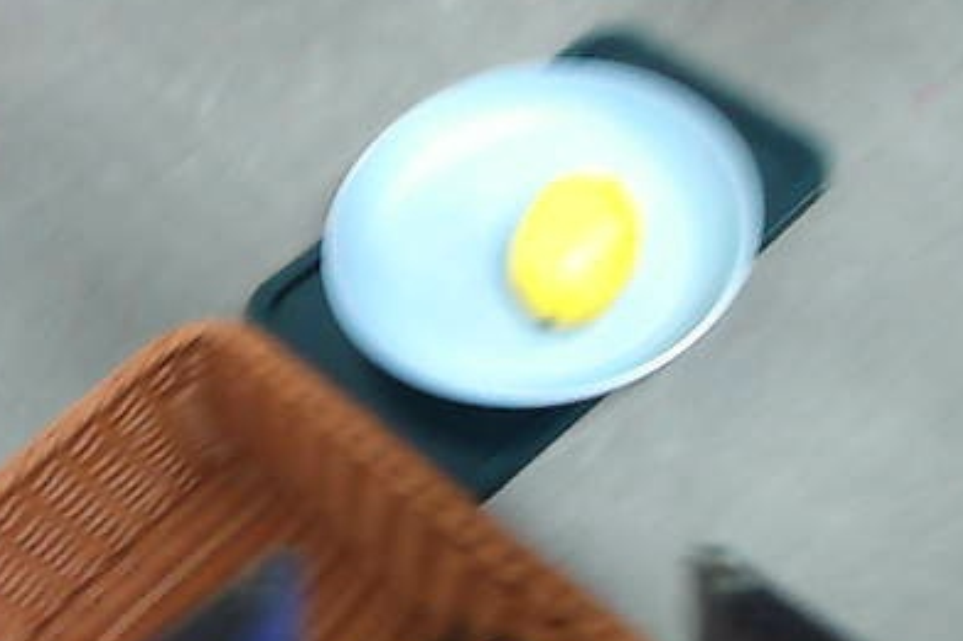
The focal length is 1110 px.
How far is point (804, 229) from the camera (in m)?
0.528
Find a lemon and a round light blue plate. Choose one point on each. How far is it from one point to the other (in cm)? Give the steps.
Lemon: at (578, 236), depth ≈ 48.9 cm
Round light blue plate: at (431, 205), depth ≈ 56.5 cm
Gap in the image plane ≈ 7.3 cm
Depth gap = 56.5 − 48.9 = 7.6 cm
Straight-line distance = √(gap in the image plane² + depth gap²) = √(7.3² + 7.6²) = 10.5 cm
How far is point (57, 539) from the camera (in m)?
0.465
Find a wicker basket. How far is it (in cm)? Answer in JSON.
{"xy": [212, 455], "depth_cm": 49.7}
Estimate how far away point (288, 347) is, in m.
0.528
